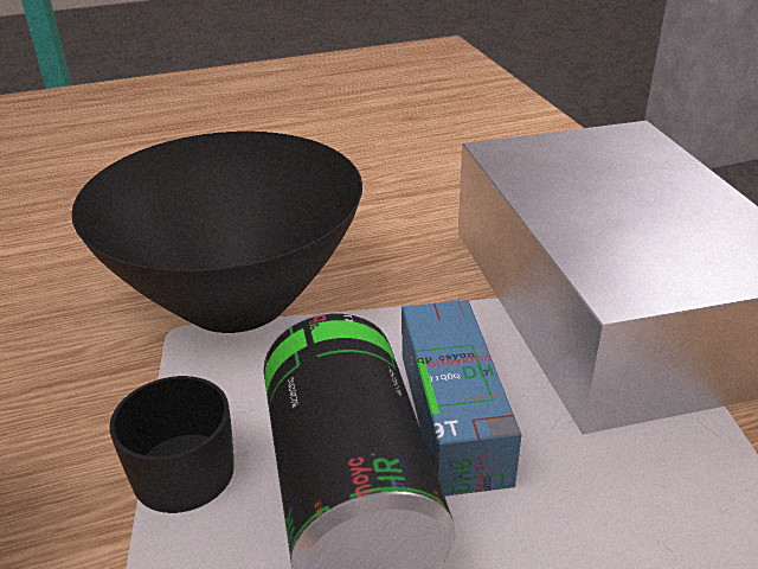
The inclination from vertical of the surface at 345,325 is 75 degrees.
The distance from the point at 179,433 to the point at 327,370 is 0.10 meters.
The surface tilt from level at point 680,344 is 90 degrees.
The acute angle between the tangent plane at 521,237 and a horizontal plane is 90 degrees.
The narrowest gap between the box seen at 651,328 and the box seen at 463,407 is 0.04 meters.
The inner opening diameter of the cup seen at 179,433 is 0.05 meters.
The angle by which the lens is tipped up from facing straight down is 55 degrees.
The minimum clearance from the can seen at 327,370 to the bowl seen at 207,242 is 0.03 meters.
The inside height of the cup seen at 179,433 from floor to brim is 0.04 meters.
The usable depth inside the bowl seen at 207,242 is 0.08 meters.
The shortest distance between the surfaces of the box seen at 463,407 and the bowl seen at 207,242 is 0.05 meters.
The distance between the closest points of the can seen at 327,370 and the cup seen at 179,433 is 0.02 meters.
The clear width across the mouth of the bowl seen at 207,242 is 0.16 meters.
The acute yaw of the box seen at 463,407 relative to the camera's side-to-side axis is 82 degrees.
